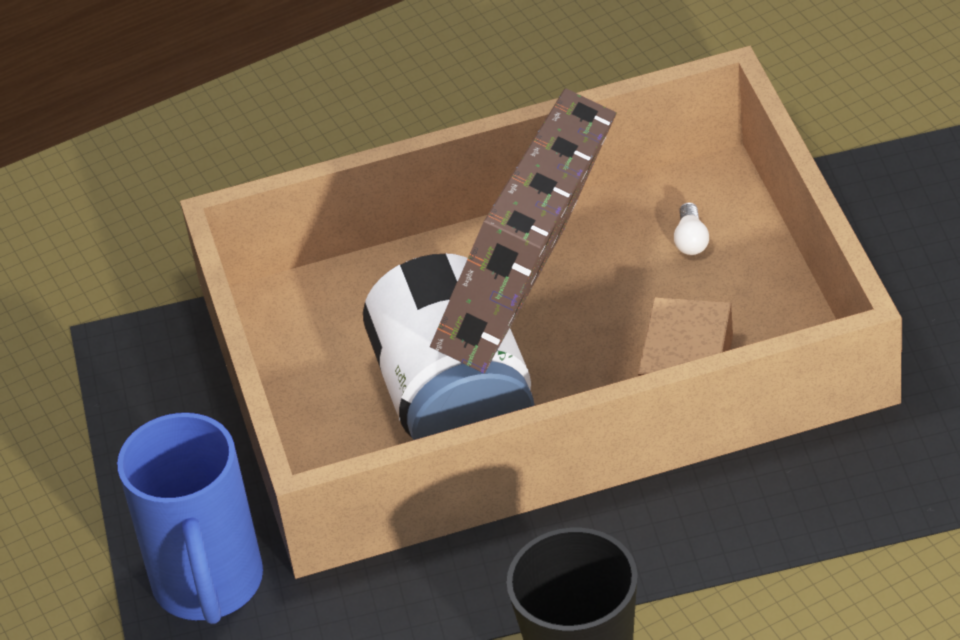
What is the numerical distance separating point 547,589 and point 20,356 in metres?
0.437

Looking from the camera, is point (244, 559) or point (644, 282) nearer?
point (244, 559)

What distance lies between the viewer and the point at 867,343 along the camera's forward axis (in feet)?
5.864

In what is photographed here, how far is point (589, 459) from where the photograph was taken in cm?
178.8

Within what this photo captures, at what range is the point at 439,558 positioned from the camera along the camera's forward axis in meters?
1.786

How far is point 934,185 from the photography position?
1960 millimetres

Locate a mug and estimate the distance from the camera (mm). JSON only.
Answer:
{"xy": [198, 528], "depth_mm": 1700}

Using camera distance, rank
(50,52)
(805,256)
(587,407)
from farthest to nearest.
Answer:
(50,52)
(805,256)
(587,407)

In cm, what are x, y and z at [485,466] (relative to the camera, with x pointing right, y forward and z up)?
(0.3, 176.6, -8.5)

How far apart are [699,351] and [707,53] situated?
12.26 inches

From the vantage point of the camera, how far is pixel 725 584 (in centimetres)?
175.3

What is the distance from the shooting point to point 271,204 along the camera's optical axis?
1.917m

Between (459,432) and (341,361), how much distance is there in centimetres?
17.0

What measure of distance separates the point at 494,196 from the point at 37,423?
0.328 meters

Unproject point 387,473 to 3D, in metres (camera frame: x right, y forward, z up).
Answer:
(-0.053, 1.746, -0.088)

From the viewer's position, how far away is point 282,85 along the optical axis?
209.1 centimetres

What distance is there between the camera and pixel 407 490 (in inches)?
69.32

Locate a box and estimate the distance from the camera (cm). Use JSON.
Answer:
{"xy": [522, 230], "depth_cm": 172.2}

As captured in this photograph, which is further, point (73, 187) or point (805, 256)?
point (73, 187)
